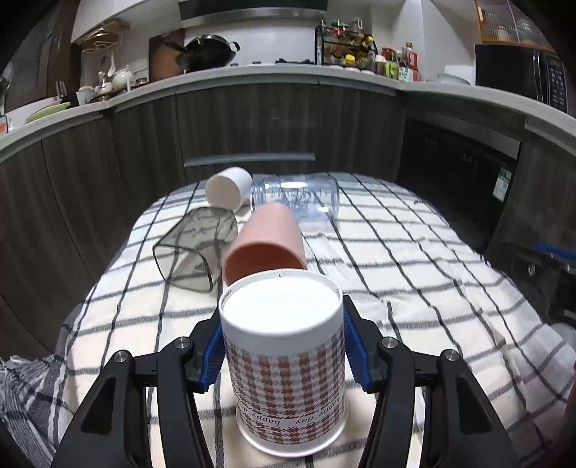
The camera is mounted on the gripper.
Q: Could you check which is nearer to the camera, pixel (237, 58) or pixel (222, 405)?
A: pixel (222, 405)
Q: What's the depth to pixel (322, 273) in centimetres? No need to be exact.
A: around 24 centimeters
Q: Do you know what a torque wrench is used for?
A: Tightening bolts to a set torque.
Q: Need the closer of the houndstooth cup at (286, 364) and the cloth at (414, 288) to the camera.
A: the houndstooth cup
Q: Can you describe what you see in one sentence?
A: A black gripper is around a checked cup on a table covered with a white and black grid-patterned cloth, with several other cups lying behind it and a kitchen counter in the background.
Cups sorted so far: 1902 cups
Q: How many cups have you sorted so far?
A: I have sorted 1902 cups so far.
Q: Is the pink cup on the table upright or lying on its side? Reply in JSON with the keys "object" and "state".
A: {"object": "pink cup", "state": "lying on its side"}
